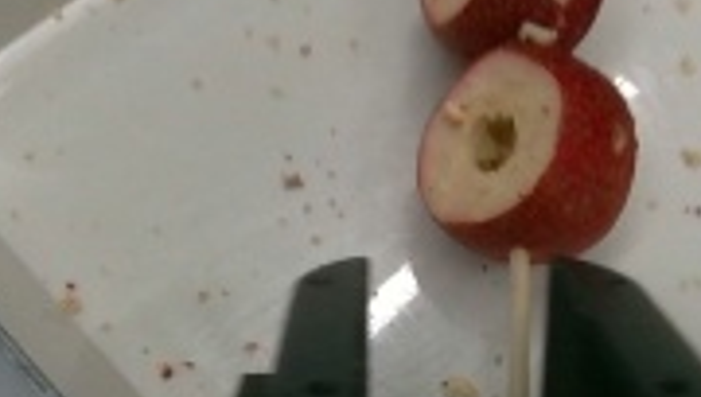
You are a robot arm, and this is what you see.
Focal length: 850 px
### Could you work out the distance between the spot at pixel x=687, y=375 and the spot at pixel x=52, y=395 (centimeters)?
They're about 7.7 centimeters apart.

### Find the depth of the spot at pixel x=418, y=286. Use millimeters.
Roughly 132 millimeters from the viewpoint.

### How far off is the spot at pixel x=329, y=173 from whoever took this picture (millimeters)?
Close to 140 millimeters.

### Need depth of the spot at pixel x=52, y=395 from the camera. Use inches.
About 4.2 inches.

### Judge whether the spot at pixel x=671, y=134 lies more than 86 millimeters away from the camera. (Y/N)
Y

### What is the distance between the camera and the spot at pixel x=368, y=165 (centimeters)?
The depth is 14.1 centimeters.

